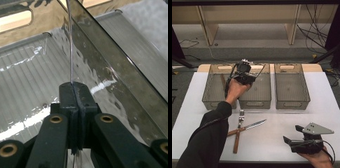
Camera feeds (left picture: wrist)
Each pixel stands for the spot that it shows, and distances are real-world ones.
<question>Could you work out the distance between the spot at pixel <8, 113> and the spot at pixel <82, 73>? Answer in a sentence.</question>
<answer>They're about 126 mm apart.</answer>
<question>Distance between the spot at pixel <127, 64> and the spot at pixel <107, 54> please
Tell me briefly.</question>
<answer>Around 30 mm, point to point.</answer>
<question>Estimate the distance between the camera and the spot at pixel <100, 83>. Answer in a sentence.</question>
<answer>I'd estimate 217 mm.</answer>
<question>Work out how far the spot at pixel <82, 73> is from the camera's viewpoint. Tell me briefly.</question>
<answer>244 mm or so.</answer>
